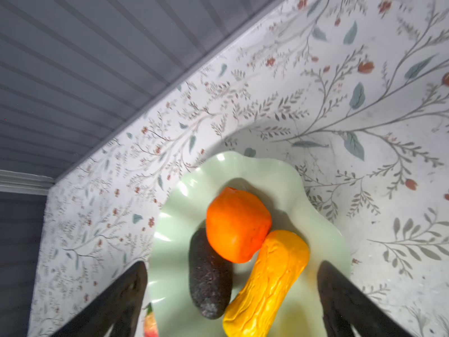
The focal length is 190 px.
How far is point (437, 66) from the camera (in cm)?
18.7
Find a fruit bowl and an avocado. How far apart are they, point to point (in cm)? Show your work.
Fruit bowl: at (269, 178), depth ≈ 20.1 cm
Avocado: at (211, 269), depth ≈ 21.4 cm
Gap in the image plane ≈ 11.6 cm
Depth gap = 21.4 - 20.1 = 1.3 cm
Total distance = √(gap in the image plane² + depth gap²) = √(11.6² + 1.3²) = 11.7 cm
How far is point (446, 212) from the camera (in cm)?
16.3
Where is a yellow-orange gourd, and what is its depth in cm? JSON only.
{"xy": [284, 253], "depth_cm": 17.5}
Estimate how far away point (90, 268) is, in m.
0.414
